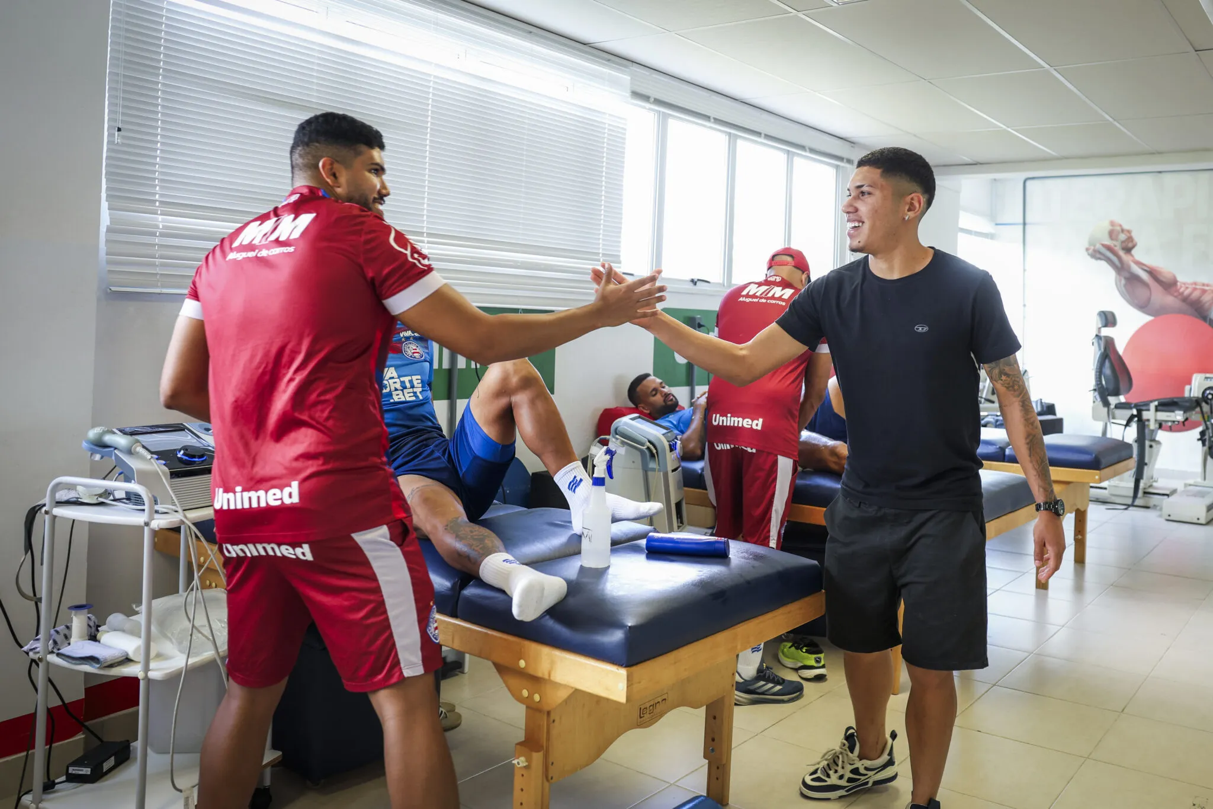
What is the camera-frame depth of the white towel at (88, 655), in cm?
199.0
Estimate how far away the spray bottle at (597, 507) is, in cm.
216.8
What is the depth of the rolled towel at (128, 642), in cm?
205.9
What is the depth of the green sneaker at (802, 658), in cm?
334.4
